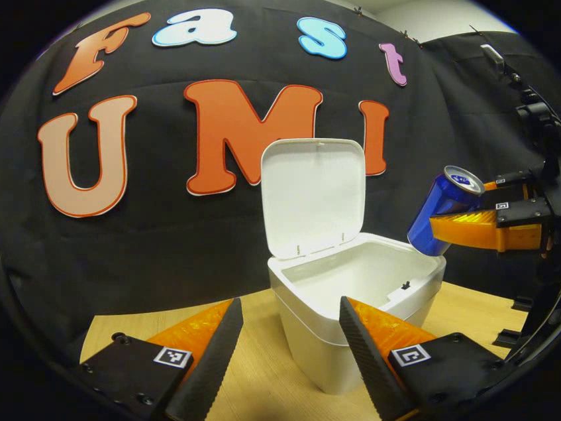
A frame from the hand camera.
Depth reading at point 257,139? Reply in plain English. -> It's roughly 38 cm from the lens.
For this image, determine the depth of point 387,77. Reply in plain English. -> Depth: 42 cm.
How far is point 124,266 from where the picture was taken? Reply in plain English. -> Roughly 34 cm.
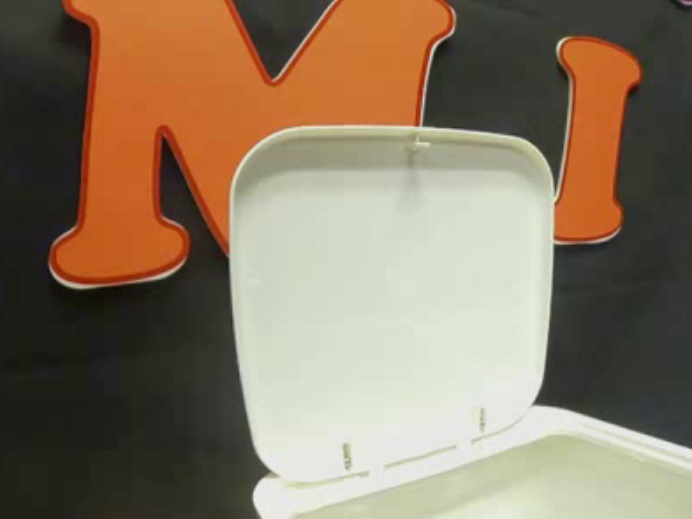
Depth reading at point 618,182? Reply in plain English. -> It's roughly 48 cm from the lens.
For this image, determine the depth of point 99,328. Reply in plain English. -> Depth: 36 cm.
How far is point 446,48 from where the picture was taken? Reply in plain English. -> Roughly 42 cm.
